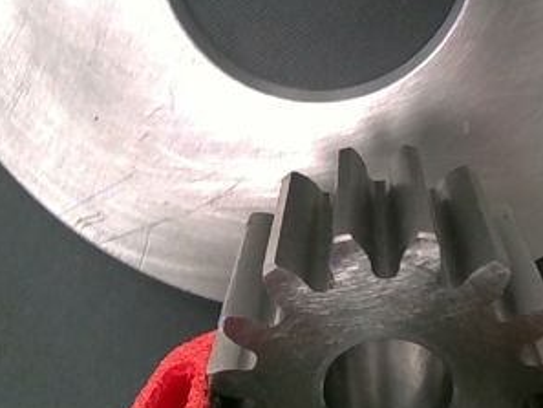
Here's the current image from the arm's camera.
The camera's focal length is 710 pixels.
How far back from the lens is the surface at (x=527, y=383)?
I'd estimate 0.077 metres.
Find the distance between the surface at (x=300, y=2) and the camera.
It's 0.116 metres away.
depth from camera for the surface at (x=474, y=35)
The camera is 0.111 metres from the surface at (x=474, y=35).
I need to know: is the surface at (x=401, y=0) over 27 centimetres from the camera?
No.
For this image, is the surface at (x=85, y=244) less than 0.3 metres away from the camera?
Yes.
